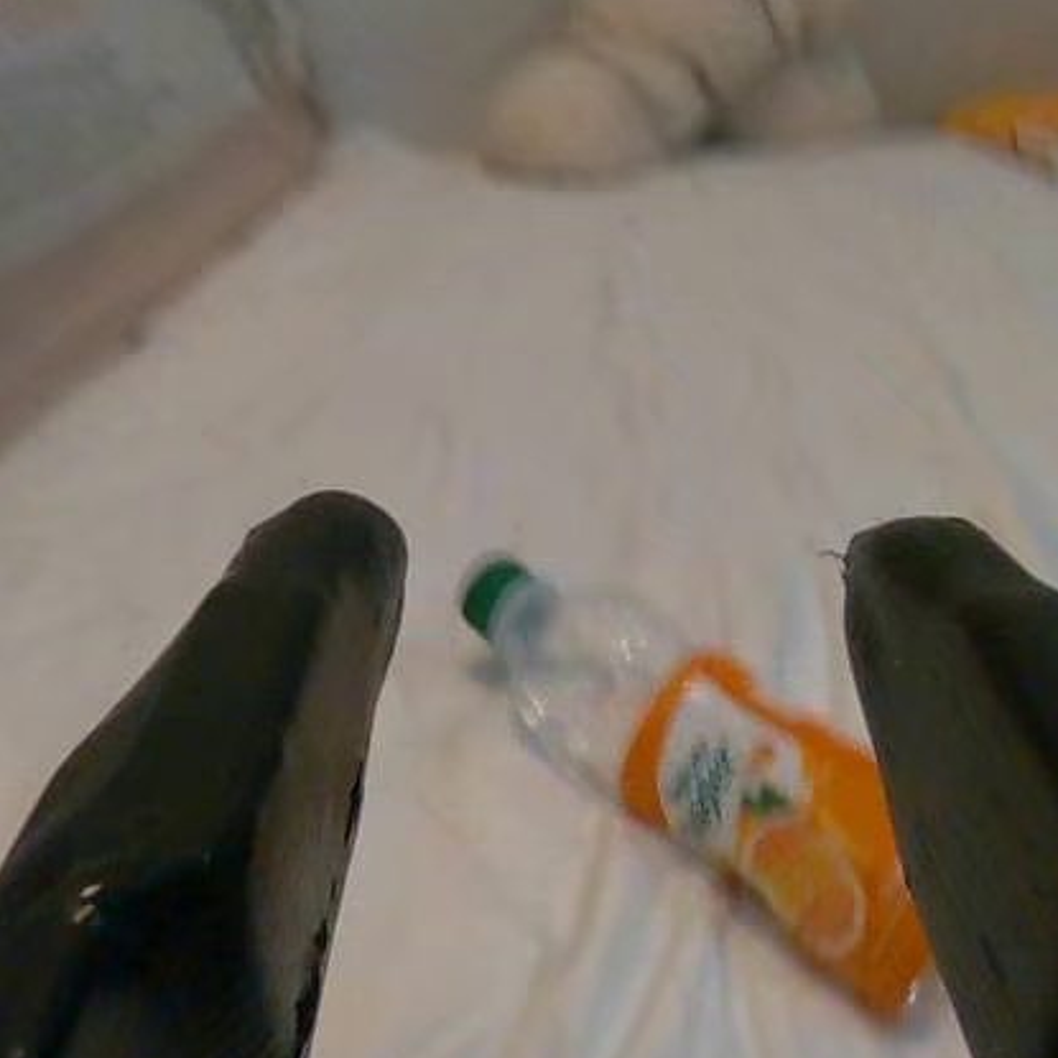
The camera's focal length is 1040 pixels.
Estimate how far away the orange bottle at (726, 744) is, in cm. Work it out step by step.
Real size ≈ 5.3 cm
Endpoints: (657, 832), (768, 692)
Size in pixels = √((768 - 657)² + (832 - 692)²) = 179 px
Distance = focal length × real size / size in pixels = 1040 × 5.3 / 179 = 30.8 cm
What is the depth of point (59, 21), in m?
0.727
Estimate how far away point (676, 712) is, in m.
0.311
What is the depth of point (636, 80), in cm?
102.1
